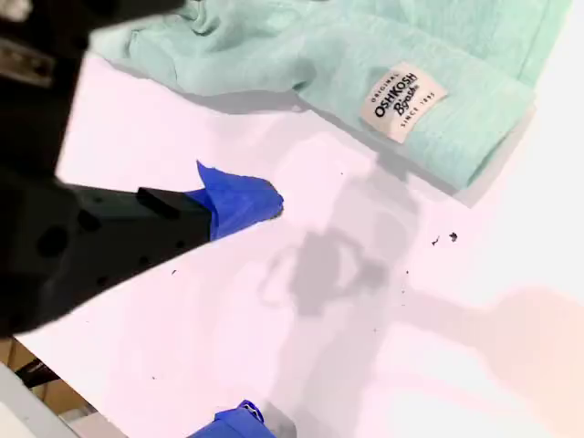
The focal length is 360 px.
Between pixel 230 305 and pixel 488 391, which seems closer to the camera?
pixel 488 391

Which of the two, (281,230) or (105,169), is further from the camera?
(105,169)

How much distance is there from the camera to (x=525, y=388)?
125 mm

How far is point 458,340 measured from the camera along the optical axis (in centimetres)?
13.9

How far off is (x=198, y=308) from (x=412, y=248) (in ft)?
0.492

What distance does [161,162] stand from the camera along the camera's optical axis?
25.1cm

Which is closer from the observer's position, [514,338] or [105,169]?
[514,338]

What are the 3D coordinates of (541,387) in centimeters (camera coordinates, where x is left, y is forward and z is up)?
(-8.5, 12.2, -5.6)

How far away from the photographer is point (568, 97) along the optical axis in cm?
11.4

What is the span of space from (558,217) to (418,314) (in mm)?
62

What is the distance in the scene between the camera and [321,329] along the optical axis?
0.179 m

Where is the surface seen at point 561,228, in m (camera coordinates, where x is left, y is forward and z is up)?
(-0.088, 0.117, -0.002)

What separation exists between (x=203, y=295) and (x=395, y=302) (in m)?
0.131

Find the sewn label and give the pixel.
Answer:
[402,99]

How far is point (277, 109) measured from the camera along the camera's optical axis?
7.55 inches

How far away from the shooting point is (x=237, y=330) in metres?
0.216

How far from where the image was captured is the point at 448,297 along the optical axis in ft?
0.462

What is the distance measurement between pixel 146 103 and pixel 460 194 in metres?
0.220
